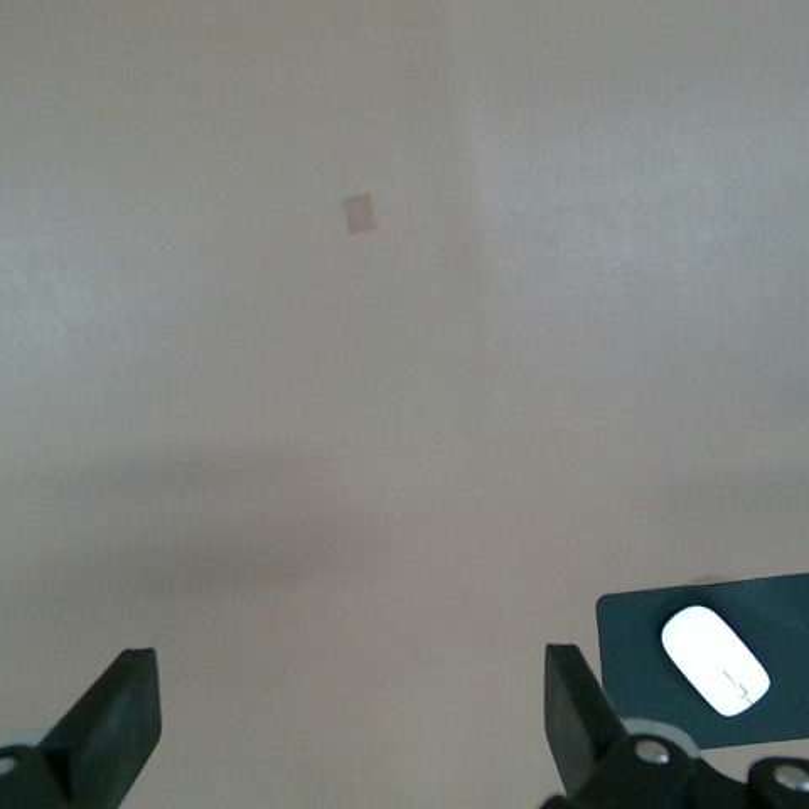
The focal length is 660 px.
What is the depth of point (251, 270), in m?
0.55
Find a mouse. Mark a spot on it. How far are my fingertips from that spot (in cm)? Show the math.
Where the fingertips would meet: at (355, 658), depth ≈ 16.4 cm
Mouse: at (703, 648), depth ≈ 56.5 cm
Ahead = object depth - fingertip depth = 56.5 - 16.4 = 40.1 cm
Right of the fingertips ≈ 27.8 cm
Down from the fingertips ≈ 14.4 cm
Straight-line distance = √(ahead² + right² + down²) = √(40.1² + 27.8² + 14.4²) = 50.9 cm
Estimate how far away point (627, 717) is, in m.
0.59
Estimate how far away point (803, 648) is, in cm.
58.3
